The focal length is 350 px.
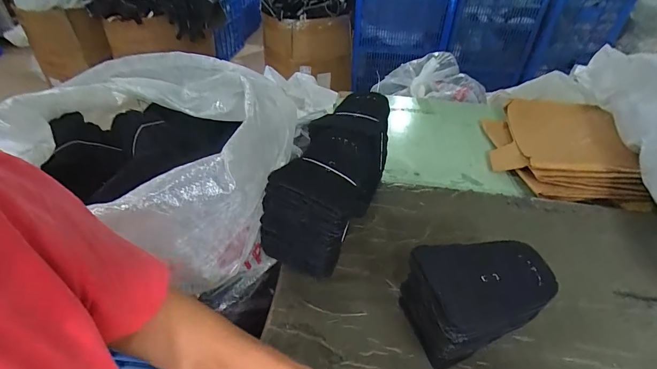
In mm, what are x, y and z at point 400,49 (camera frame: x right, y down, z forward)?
(507, -946, 2422)

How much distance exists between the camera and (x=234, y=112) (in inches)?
22.94

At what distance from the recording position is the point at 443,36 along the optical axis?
229.1cm

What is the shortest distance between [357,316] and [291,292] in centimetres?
9.6

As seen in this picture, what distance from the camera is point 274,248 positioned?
0.483 m

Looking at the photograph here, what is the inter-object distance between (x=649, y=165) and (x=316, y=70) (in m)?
2.004

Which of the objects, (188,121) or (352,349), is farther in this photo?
(188,121)

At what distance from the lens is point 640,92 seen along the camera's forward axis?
752 millimetres

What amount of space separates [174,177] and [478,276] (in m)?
0.339

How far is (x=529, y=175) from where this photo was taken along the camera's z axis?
0.716 meters

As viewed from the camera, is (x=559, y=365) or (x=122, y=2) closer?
(x=559, y=365)

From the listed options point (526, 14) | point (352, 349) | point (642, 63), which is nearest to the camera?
point (352, 349)

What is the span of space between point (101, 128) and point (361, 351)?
63.9 cm

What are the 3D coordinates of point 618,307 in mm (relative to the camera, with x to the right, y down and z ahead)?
(413, 175, 492)

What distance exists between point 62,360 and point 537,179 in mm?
773

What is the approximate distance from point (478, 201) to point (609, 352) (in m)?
0.272

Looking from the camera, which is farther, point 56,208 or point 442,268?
point 442,268

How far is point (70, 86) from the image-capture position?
58.9cm

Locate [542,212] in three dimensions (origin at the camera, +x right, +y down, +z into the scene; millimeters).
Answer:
(382, 49, 617)

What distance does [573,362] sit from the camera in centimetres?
43.2

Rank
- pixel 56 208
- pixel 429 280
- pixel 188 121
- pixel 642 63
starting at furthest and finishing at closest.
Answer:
pixel 642 63
pixel 188 121
pixel 429 280
pixel 56 208

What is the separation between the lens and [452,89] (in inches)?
46.54

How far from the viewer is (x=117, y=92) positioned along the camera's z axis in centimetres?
64.2
